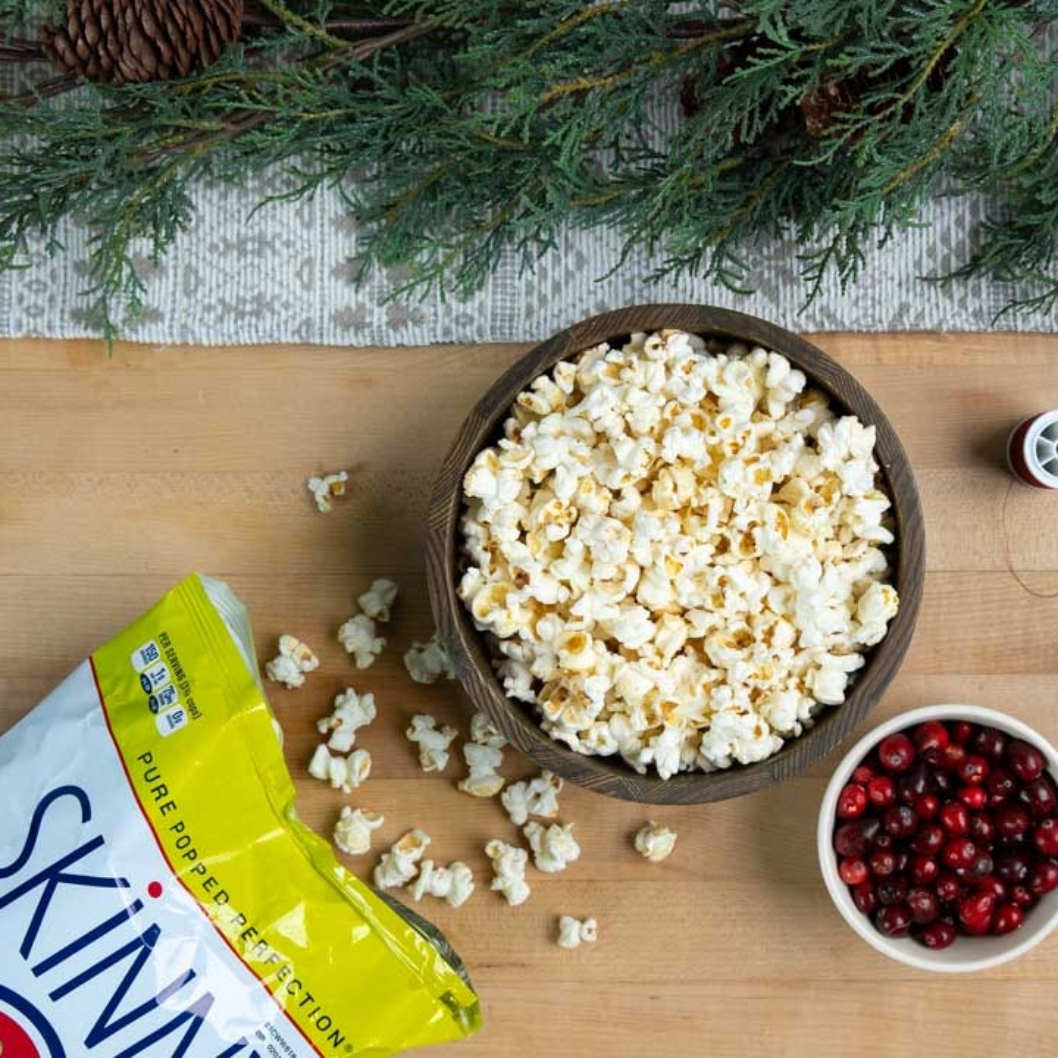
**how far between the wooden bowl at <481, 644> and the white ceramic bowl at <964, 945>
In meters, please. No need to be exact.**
Estimated: 0.24 meters.

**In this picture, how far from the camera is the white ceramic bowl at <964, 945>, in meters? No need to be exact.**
I'd say 0.67 meters.

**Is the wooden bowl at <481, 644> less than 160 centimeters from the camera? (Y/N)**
Y

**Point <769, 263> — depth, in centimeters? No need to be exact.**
Around 70 centimeters.

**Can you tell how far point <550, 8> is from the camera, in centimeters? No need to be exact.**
I'd say 62 centimeters.

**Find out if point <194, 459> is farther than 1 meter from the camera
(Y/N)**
N

